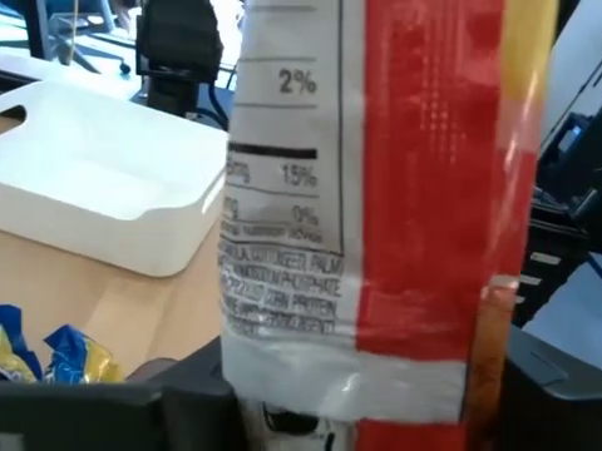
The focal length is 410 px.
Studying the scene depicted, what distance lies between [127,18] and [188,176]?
232.6 centimetres

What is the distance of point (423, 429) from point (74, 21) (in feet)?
7.844

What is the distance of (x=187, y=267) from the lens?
0.365 meters

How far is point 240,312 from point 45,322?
289 millimetres

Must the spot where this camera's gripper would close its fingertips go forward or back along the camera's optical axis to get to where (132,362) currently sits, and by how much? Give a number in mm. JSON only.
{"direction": "forward", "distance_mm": 175}

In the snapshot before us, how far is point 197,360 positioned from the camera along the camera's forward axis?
6.6 cm

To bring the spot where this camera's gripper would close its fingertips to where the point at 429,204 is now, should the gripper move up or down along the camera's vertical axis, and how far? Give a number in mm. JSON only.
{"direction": "up", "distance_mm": 23}

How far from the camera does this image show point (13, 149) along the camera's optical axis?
379mm

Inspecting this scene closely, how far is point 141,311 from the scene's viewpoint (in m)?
0.317

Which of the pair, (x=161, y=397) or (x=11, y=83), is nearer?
(x=161, y=397)

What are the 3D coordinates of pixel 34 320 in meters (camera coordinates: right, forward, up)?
(-0.186, 0.291, -0.066)

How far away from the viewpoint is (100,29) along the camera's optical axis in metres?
2.316

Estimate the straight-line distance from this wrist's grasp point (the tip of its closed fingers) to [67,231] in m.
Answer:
0.296

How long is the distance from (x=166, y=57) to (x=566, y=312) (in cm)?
206.5

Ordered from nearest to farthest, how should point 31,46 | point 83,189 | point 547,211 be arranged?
point 83,189
point 547,211
point 31,46

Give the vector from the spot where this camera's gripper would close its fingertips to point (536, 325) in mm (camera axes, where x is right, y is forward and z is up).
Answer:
(1017, 1603, -417)

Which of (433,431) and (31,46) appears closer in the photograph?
(433,431)

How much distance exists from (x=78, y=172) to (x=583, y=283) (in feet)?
7.979

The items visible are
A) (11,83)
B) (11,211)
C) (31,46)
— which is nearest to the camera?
(11,211)

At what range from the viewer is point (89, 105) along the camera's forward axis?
40.9 centimetres

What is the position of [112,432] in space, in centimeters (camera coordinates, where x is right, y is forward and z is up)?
(-1.7, 3.7, -1.9)

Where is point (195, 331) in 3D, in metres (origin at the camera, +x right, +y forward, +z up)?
(-0.080, 0.314, -0.081)

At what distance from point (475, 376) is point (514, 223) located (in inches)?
0.94

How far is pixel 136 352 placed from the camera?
11.40 inches

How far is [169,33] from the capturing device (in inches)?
16.47

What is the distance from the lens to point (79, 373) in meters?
0.158

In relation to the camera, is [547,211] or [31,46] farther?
[31,46]
